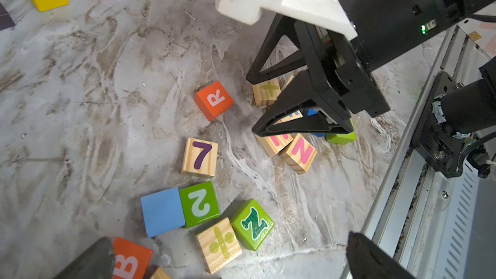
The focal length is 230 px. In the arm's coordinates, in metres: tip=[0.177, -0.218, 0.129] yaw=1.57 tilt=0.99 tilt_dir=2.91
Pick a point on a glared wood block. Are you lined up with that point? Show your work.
Glared wood block: pixel (219, 246)
Where the gripper would land, going straight down: (186, 246)
Gap right in the picture ≈ 0.025 m
Gap up in the picture ≈ 0.000 m
Picture right, in the arm's axes = (cos(yaw), sin(yaw)) = (cos(1.57), sin(1.57)) = (0.001, 1.000)
Picture up, in the arm's axes = (-sin(yaw), cos(yaw)) = (-1.000, 0.001)
Move = gap right * picture right + gap up * picture up = 0.025 * (0.001, 1.000) + 0.000 * (-1.000, 0.001) = (0.000, 0.025) m
Target = tip + move = (0.177, -0.218) + (0.000, 0.025) = (0.177, -0.193) m
Length of the move = sqrt(0.000^2 + 0.025^2) = 0.025 m
Lined up (within 0.02 m)? 0.025 >= 0.02, so no
